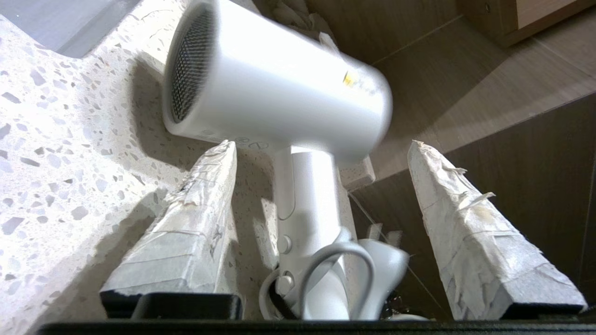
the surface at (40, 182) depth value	0.092 metres
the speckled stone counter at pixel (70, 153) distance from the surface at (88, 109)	0.022 metres
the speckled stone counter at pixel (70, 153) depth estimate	0.104 metres
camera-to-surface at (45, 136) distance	0.098 metres
